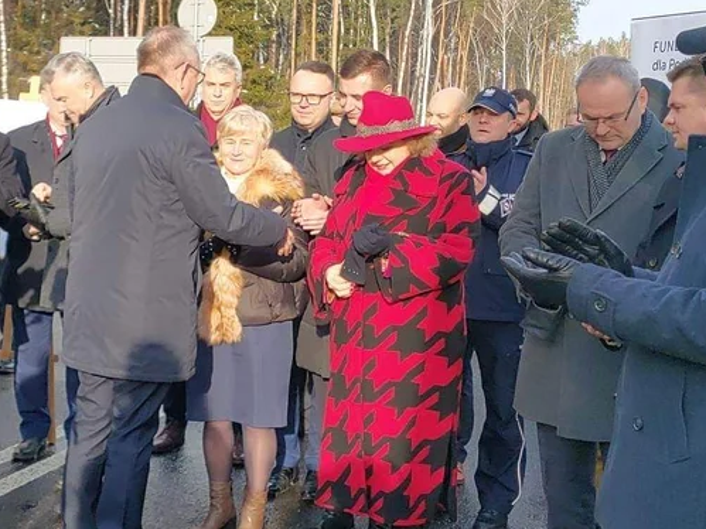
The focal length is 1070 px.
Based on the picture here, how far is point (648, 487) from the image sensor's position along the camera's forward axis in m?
2.86

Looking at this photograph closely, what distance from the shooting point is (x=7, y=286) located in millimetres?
6073

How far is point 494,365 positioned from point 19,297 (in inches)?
104

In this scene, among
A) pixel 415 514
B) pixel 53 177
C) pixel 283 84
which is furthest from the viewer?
pixel 283 84

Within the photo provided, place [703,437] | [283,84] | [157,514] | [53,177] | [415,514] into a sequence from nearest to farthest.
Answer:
[703,437] < [415,514] < [157,514] < [53,177] < [283,84]

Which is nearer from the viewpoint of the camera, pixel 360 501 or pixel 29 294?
pixel 360 501

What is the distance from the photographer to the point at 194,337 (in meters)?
4.29

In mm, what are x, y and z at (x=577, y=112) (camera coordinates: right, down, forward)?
(910, -630, 4626)

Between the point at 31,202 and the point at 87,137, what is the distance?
58.3 inches

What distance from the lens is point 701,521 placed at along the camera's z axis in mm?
2761

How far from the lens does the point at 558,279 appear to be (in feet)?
10.3

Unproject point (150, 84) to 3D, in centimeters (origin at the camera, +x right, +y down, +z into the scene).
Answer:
(-80, -72, 419)

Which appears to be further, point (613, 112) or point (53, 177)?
point (53, 177)

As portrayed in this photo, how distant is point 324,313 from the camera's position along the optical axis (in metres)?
4.85

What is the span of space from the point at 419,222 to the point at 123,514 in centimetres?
163

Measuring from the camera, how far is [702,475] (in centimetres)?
276

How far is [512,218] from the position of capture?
488 cm

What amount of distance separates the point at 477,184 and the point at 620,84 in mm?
804

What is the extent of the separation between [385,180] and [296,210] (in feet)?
2.28

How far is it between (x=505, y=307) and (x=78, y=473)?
239cm

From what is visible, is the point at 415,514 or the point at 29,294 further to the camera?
the point at 29,294

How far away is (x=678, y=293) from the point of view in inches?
109

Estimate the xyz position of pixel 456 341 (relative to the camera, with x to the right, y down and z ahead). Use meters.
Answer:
(0.40, 0.31, 4.43)
